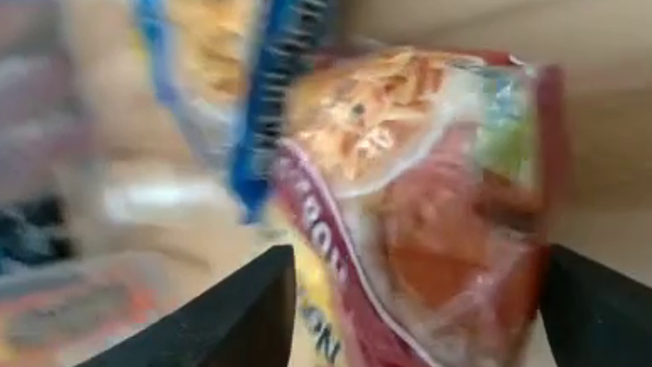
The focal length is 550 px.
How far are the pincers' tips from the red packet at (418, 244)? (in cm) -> 0.9
